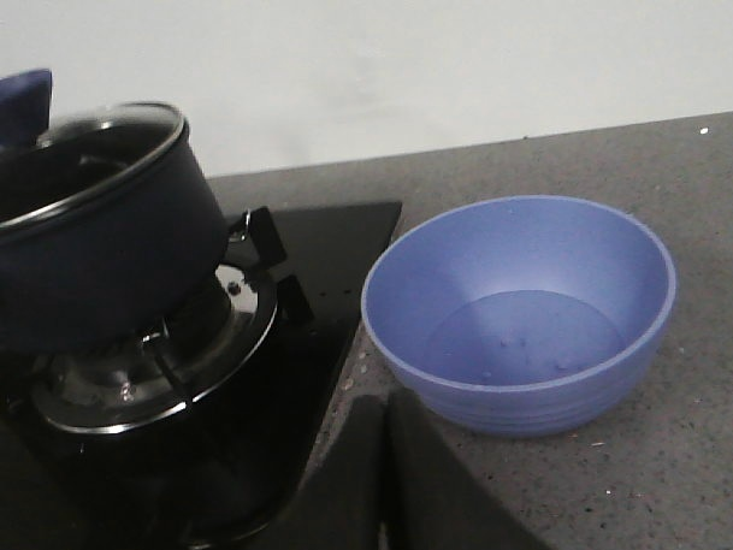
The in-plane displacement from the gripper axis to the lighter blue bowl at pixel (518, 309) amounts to 7.9 cm to the right and 7.1 cm down.
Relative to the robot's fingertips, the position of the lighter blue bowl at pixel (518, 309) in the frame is higher.
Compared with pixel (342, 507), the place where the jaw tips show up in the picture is higher.
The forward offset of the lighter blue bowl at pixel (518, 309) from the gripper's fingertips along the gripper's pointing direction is 22.2 cm.
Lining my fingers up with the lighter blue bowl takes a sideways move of 7.9 cm to the right.
